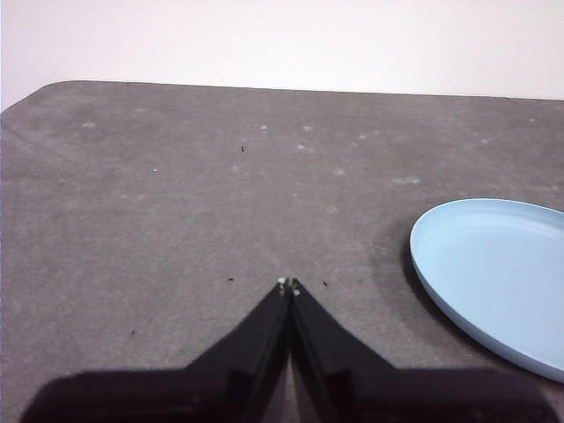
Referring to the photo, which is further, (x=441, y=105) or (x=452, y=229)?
(x=441, y=105)

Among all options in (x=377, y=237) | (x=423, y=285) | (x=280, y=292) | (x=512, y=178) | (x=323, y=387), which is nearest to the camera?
(x=323, y=387)

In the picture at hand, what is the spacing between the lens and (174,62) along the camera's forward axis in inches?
27.96

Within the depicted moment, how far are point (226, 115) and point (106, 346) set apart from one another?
0.429 m

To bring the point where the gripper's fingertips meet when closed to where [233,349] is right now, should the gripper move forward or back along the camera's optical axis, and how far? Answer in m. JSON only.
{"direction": "back", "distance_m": 0.046}

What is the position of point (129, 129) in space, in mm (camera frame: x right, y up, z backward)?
(-214, 112, -540)

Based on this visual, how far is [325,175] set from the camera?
0.464m

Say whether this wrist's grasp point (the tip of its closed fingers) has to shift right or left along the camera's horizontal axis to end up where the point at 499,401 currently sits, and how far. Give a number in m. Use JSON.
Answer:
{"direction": "right", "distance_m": 0.027}

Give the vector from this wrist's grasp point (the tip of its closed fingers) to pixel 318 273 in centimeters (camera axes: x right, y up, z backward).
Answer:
(2.4, -2.2, -18.7)

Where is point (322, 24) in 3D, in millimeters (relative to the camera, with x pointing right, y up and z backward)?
(59, 325, -695)

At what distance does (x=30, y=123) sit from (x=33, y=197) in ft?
0.684

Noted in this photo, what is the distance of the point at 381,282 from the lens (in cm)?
31.6

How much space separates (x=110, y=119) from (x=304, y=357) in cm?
56.3

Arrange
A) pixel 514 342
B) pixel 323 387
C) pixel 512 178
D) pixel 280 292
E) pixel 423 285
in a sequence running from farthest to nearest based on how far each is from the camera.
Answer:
1. pixel 512 178
2. pixel 423 285
3. pixel 514 342
4. pixel 280 292
5. pixel 323 387

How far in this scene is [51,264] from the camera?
1.009 ft

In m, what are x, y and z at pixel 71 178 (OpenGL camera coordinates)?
(-0.226, 0.035, -0.419)

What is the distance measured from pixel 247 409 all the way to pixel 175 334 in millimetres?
208

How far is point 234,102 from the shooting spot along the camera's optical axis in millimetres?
662

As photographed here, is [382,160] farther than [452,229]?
Yes

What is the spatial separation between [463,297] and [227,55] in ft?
1.914

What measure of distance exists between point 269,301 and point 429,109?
665 mm

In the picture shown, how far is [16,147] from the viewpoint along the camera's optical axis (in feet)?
1.550

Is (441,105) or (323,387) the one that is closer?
(323,387)

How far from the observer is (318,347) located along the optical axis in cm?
8.7

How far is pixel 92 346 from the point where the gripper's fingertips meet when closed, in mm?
177

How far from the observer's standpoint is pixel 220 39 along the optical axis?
2.282 ft

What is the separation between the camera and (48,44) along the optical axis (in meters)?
0.681
